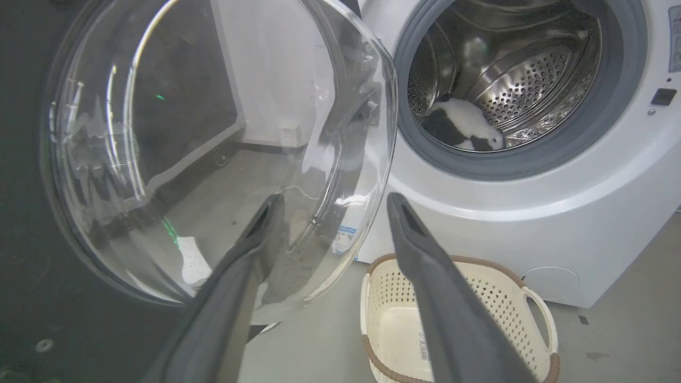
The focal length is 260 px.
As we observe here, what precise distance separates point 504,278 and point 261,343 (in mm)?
518

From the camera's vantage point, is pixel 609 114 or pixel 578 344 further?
pixel 578 344

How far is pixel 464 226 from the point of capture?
51.6 cm

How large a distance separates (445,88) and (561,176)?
0.416 metres

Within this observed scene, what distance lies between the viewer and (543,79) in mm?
615

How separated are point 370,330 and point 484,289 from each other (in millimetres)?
256

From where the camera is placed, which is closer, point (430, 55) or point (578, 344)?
point (578, 344)

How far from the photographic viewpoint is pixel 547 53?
59.5cm

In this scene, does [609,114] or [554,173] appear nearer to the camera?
[609,114]

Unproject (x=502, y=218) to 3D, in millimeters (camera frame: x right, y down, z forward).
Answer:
(308, 63, 484)

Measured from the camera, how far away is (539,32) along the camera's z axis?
58.5cm

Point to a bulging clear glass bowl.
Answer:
[223, 149]

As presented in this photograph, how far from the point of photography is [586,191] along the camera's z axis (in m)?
0.417

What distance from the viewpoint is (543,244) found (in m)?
0.484

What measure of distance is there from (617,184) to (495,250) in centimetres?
22.6

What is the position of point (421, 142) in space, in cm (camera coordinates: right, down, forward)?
(14.9, -7.8, 47.1)

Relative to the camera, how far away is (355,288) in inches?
25.52

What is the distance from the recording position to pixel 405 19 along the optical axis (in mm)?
374
